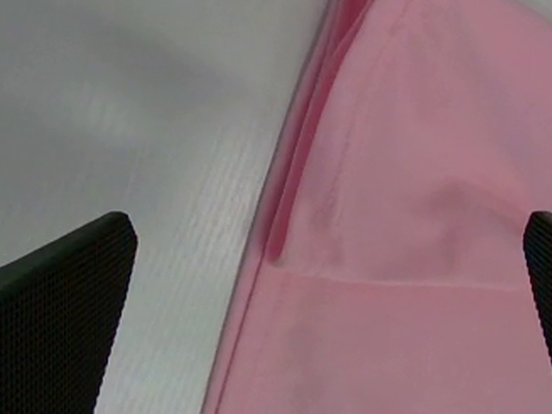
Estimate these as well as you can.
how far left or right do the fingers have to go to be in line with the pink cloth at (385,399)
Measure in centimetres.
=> Right: 2.4 cm
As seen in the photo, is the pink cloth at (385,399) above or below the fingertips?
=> Below
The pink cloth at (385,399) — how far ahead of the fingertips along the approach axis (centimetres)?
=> About 1.4 cm
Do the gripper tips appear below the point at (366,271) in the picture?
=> No
